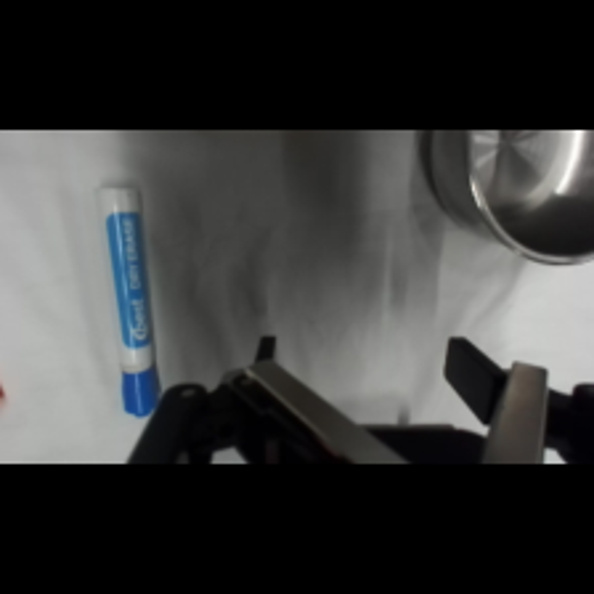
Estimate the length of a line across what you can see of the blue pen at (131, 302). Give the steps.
Physical span ≈ 12.2 cm
Endpoints: (119, 189), (143, 415)
Apparent span = √((143 − 119)² + (415 − 189)²) = 227 px
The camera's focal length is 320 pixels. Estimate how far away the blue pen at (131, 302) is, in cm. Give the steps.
Depth = focal length × physical span ÷ apparent span = 320 × 12.2 ÷ 227 = 17.2 cm
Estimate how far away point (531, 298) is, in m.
0.236
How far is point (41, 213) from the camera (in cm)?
16.1
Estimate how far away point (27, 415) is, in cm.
18.5
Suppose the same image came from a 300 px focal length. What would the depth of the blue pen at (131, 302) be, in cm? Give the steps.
Depth = focal length × physical span ÷ apparent span = 300 × 12.2 ÷ 227 = 16.1 cm
